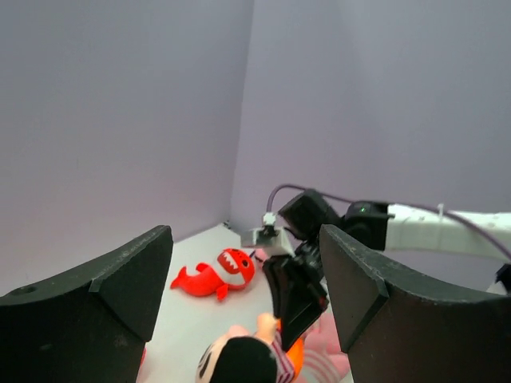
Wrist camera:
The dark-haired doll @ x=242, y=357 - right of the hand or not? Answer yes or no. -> no
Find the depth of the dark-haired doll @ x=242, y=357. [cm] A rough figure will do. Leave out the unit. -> 36
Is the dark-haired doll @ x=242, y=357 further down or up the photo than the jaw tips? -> down
